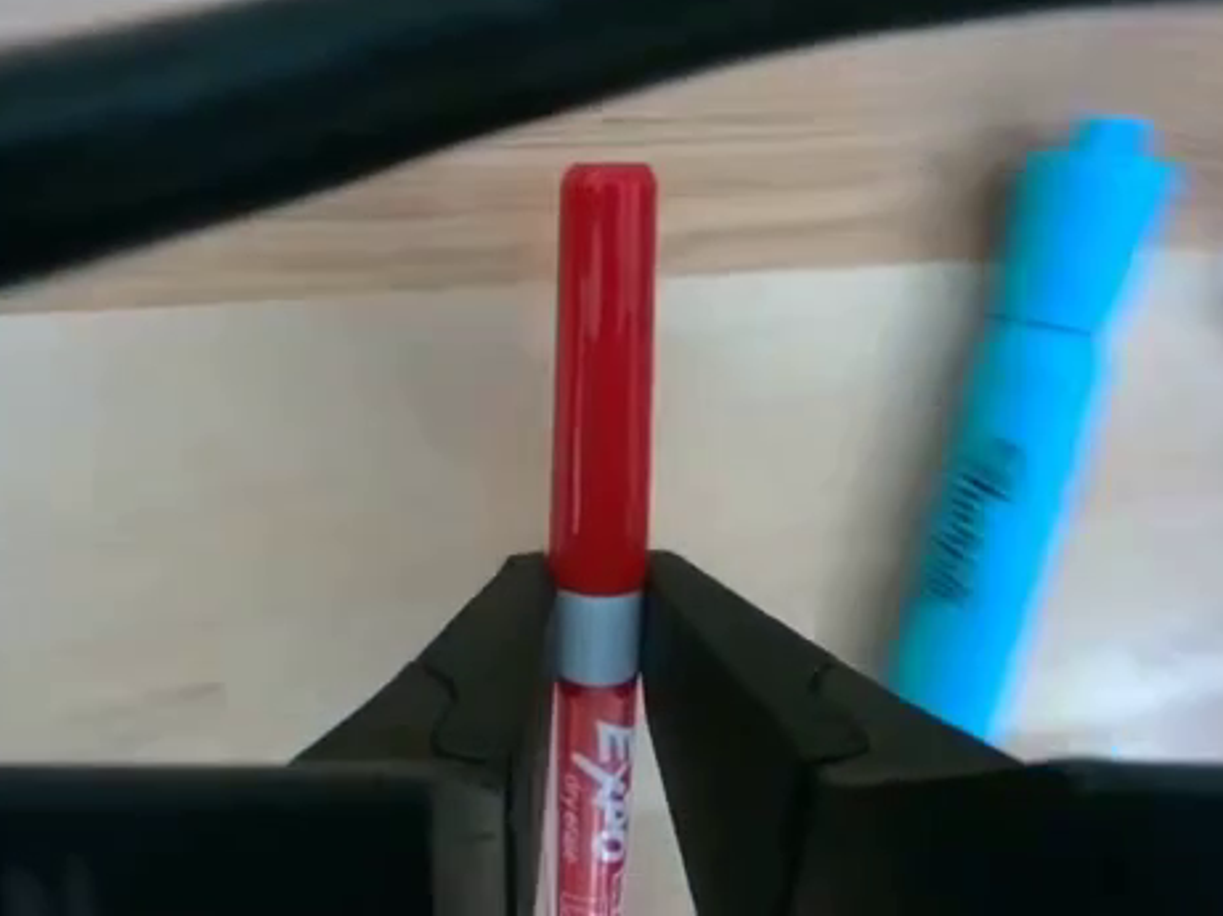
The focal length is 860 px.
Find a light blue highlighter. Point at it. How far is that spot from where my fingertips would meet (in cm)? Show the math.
Where the fingertips would meet: pixel (602, 596), depth ~ 11.0 cm
Light blue highlighter: pixel (1009, 415), depth ~ 12.3 cm
Forward = object depth - fingertip depth = 12.3 - 11.0 = 1.3 cm
Right of the fingertips ~ 6.0 cm
Down from the fingertips ~ -2.3 cm
Straight-line distance = sqrt(forward**2 + right**2 + down**2) = sqrt(1.3**2 + 6.0**2 + (-2.3)**2) = 6.6 cm
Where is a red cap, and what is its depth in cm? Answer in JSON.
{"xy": [603, 383], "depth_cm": 9.1}
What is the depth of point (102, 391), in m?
0.10
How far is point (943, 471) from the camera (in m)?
0.13
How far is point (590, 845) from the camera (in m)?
0.10
